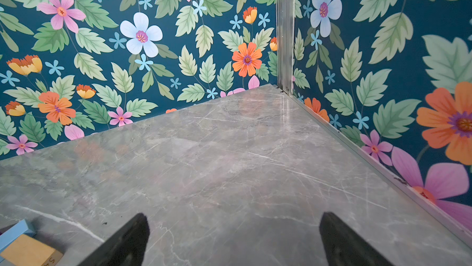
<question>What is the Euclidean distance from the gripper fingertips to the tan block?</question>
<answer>28.5 cm.</answer>
